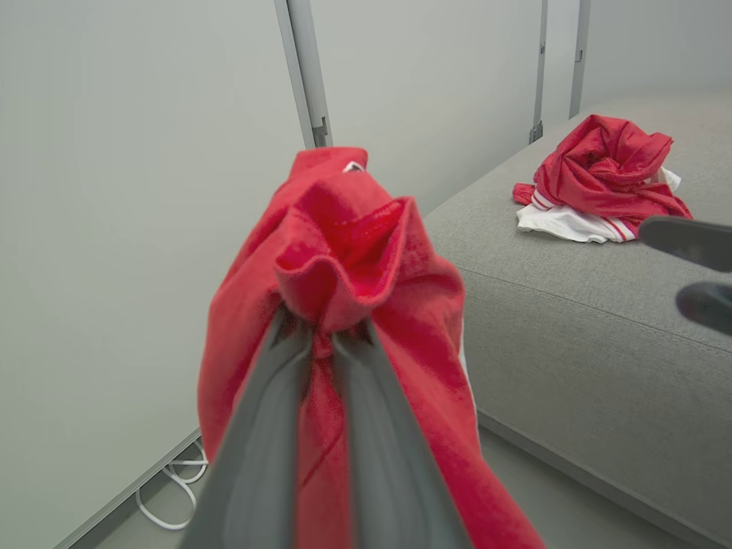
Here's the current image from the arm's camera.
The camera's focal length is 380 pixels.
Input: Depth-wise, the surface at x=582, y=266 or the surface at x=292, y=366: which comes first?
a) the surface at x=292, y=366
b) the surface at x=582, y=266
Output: a
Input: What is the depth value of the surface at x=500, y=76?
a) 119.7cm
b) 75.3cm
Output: a
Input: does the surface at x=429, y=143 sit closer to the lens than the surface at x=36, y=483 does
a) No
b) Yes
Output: a
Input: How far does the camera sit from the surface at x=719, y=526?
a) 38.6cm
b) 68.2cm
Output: a
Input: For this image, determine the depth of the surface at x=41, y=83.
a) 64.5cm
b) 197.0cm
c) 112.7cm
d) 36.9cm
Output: d
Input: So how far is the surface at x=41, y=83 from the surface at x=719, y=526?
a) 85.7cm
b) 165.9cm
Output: a
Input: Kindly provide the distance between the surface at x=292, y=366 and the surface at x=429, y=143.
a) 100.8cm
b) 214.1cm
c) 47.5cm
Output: a
